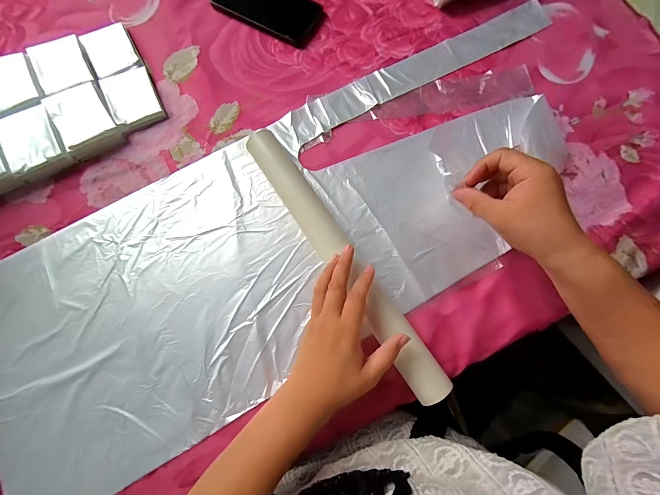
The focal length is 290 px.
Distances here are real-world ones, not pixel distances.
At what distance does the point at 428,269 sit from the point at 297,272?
0.161 metres

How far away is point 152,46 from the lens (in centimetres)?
41.0

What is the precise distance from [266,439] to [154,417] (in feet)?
0.525

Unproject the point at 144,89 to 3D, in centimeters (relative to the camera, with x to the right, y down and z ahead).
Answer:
(-25.4, -21.6, 39.1)

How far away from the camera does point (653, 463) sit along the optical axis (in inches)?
7.99

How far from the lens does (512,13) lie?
41.8cm

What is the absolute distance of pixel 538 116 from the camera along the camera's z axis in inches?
14.19

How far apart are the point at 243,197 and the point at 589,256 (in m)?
0.356

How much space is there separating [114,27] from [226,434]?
1.853ft

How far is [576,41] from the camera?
406 millimetres

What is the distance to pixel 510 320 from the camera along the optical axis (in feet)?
1.099

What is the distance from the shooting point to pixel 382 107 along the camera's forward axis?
39.6cm

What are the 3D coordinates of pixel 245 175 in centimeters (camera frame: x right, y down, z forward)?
(-11.0, -9.4, 37.3)

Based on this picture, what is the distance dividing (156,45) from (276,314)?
1.381 ft

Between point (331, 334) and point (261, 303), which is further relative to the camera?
point (261, 303)

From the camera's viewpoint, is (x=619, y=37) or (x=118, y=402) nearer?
(x=118, y=402)

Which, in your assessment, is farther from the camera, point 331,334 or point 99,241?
point 99,241

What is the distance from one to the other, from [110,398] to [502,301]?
1.507ft

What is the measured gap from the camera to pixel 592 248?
231 mm

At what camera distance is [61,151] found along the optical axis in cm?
35.7

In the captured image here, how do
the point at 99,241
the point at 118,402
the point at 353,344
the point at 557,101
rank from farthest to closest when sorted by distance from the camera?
the point at 557,101 > the point at 99,241 > the point at 118,402 > the point at 353,344

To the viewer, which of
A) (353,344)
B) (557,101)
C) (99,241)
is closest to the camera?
(353,344)

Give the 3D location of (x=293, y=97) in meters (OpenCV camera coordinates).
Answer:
(-0.051, -0.210, 0.400)
